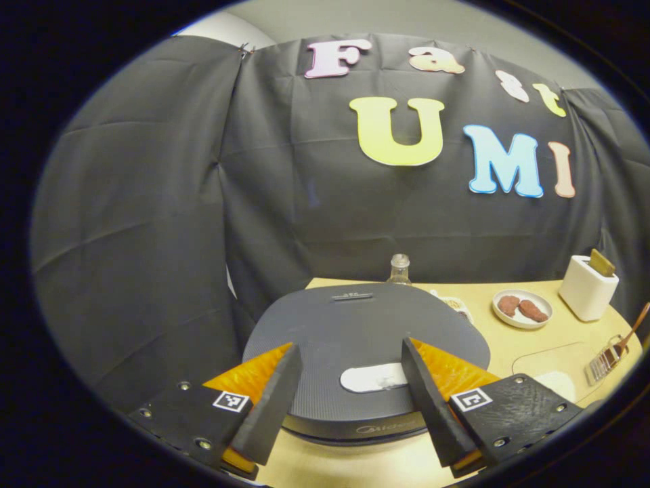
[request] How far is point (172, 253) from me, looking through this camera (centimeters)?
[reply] about 64.3 cm
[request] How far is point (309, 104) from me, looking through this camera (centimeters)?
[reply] about 67.6 cm
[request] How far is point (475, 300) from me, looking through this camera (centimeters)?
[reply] about 54.8 cm
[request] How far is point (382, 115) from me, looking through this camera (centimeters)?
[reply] about 62.5 cm
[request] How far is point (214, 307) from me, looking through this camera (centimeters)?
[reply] about 78.1 cm
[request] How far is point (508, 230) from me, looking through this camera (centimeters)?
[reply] about 61.5 cm
